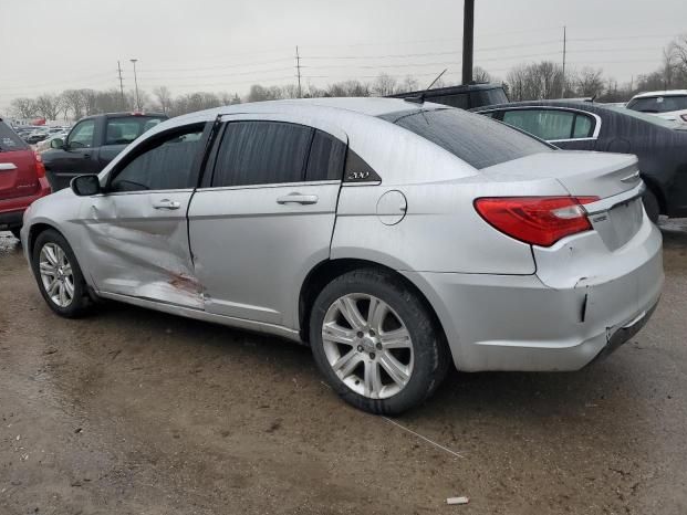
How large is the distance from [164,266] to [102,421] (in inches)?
44.2

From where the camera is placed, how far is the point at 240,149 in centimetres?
363

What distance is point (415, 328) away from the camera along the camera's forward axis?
2.89 metres

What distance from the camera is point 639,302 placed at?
2.90 m

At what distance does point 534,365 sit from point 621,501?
2.02 ft

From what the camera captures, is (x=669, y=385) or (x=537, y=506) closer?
(x=537, y=506)

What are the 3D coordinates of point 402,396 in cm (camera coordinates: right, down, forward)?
(28, 67, 302)

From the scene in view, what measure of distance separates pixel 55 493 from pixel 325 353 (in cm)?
138

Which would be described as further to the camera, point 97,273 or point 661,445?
point 97,273

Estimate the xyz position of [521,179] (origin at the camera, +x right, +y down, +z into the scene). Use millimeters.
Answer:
(783, -343, 2737)

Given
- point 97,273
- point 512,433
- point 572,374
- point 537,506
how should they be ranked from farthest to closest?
point 97,273, point 572,374, point 512,433, point 537,506

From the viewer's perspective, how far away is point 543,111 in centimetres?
690

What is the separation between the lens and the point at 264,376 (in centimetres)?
374

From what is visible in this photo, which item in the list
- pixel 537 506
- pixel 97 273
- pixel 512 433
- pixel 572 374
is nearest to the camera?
pixel 537 506

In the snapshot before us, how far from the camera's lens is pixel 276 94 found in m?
52.4

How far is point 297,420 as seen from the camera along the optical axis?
3.18 metres

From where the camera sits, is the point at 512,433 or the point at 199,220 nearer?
the point at 512,433

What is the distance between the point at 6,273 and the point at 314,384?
4.56m

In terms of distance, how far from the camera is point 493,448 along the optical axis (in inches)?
113

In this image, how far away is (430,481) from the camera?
263cm

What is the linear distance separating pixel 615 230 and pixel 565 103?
4371mm

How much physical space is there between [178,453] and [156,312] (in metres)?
2.29

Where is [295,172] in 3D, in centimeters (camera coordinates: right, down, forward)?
(-25, -45, 334)
